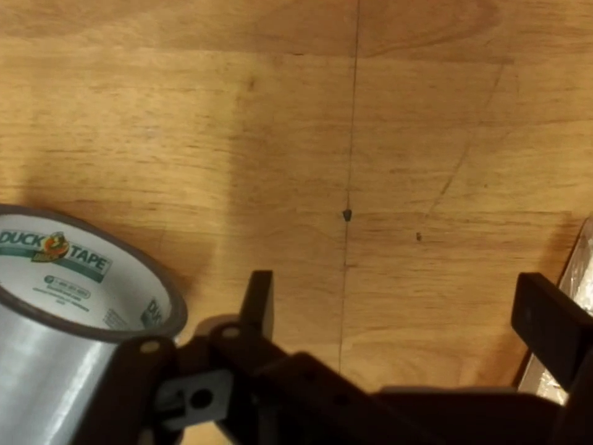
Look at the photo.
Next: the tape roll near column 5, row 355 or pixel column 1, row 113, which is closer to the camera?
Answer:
tape roll near column 5, row 355
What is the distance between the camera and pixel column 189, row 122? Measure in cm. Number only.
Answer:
21.5
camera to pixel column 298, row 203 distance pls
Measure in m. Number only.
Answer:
0.232
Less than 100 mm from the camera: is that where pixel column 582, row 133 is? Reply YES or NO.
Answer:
NO
